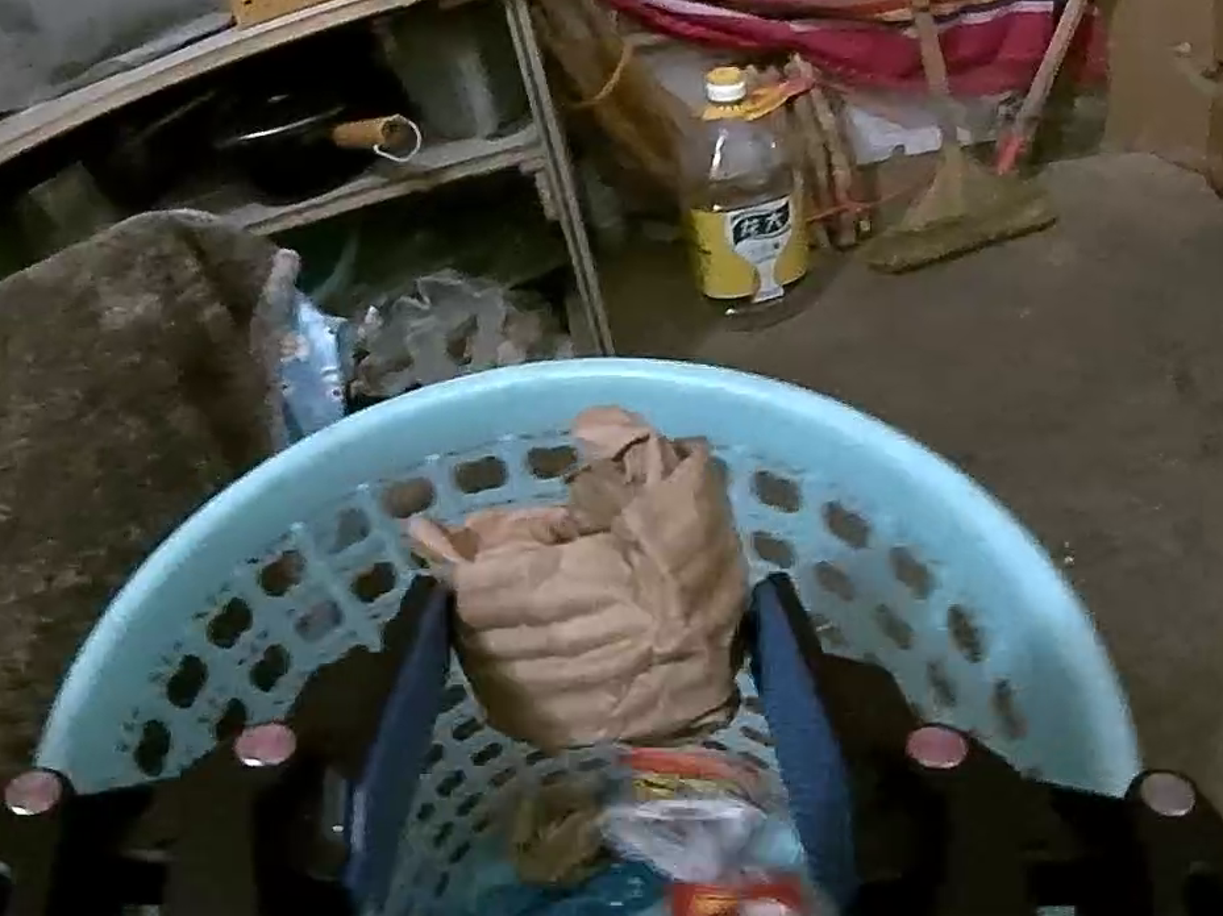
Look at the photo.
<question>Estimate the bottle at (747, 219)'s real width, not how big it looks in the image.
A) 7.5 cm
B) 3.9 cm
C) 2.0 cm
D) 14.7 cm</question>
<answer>D)</answer>
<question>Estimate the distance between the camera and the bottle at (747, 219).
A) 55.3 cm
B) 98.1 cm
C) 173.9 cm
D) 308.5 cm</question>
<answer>B)</answer>
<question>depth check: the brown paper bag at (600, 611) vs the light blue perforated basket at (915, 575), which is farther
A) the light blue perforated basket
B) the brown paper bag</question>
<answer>A)</answer>
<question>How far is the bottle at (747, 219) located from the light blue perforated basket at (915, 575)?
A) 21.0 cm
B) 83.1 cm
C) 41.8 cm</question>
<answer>B)</answer>
